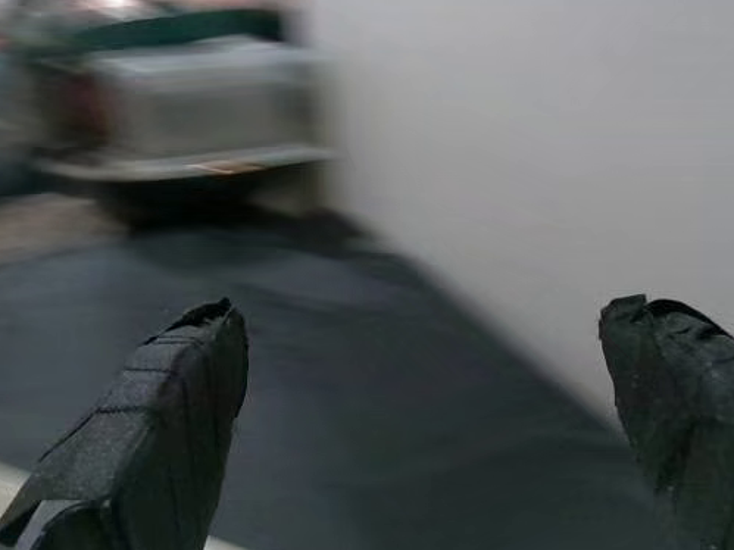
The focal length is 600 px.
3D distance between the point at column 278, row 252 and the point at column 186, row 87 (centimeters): 26.5
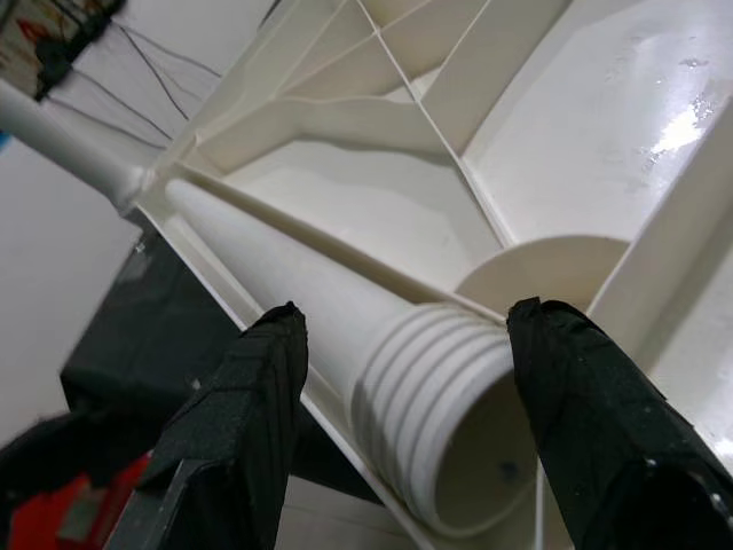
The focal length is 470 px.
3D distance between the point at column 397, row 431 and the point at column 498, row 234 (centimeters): 8.1
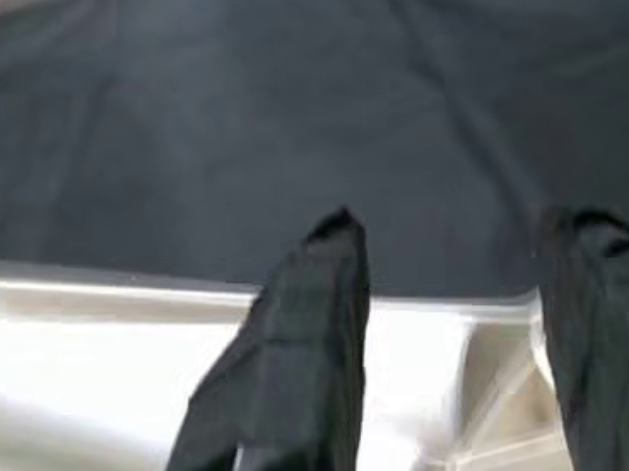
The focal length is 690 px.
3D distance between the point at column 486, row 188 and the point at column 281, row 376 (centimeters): 25.2
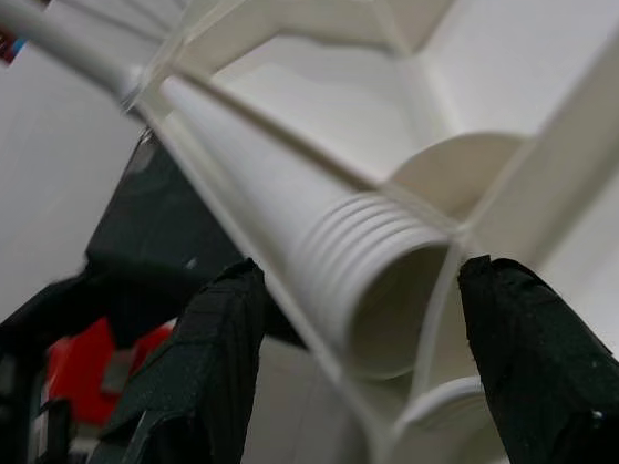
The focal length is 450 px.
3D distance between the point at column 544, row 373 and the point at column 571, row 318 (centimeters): 1.2
